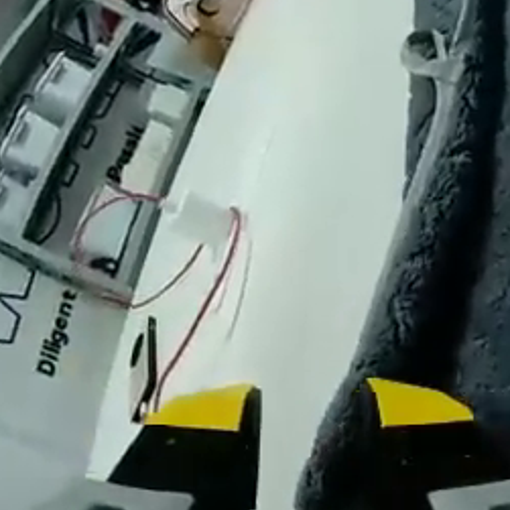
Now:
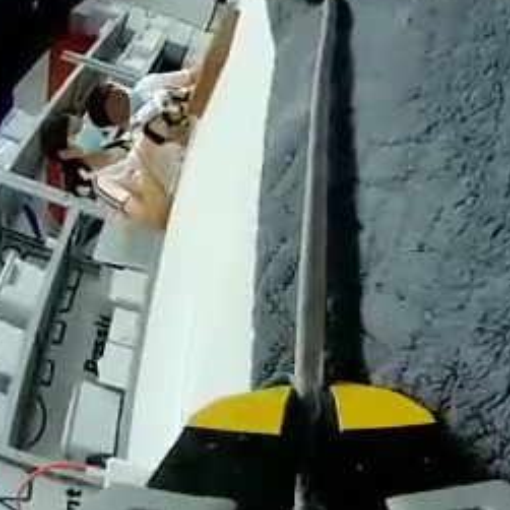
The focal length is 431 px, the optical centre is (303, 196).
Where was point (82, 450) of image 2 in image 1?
[89, 252]
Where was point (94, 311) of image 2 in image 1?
[128, 121]
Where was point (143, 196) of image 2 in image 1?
[214, 14]
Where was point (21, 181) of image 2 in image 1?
out of view
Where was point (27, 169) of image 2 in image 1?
out of view
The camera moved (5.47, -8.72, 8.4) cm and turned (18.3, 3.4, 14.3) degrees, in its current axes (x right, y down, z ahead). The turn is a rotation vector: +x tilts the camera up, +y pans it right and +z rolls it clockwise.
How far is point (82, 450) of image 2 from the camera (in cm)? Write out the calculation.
Same point in image 1: (89, 252)
Lens distortion: too large to triangulate
Estimated depth ≈ 164.9 cm
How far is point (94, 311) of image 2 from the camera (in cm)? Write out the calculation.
Same point in image 1: (128, 121)
Lens distortion: too large to triangulate
Estimated depth ≈ 253.6 cm
